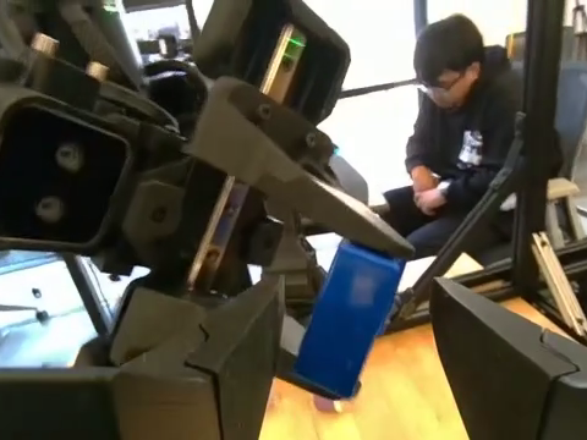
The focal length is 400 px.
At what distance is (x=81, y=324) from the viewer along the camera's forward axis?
2.493 m

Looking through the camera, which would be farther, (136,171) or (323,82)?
(323,82)

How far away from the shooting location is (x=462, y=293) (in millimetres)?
89

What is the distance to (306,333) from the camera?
0.319 ft

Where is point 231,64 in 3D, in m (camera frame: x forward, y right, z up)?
(0.151, -0.023, 0.059)

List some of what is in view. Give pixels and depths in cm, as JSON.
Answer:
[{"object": "blue block", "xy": [346, 319], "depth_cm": 9.4}]

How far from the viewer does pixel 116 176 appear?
0.148 m

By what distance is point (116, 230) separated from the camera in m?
0.152

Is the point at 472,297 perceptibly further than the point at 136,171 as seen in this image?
No

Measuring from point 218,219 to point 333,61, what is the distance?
85 millimetres

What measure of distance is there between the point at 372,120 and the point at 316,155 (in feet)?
10.832

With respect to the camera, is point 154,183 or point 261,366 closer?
point 261,366

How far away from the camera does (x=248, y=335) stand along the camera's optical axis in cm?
7.3

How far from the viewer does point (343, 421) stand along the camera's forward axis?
0.477m

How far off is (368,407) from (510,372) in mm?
474

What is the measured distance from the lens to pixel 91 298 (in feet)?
7.281

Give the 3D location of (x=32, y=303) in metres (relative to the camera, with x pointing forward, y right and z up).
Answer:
(2.740, -1.744, -0.561)
